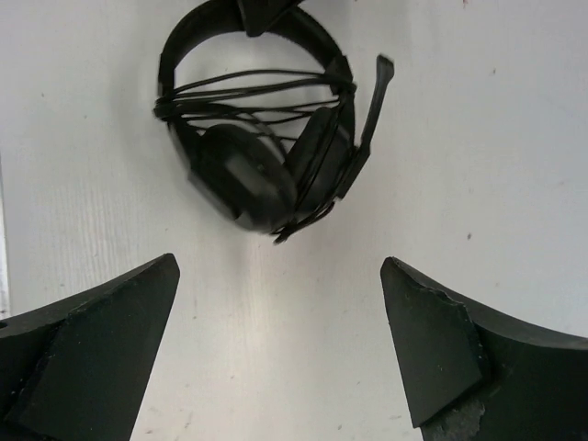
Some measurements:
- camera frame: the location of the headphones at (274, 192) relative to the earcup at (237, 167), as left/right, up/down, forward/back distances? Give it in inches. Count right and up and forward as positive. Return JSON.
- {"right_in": 1.0, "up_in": -0.7, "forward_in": 0.1}
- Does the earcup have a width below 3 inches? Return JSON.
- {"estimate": true}
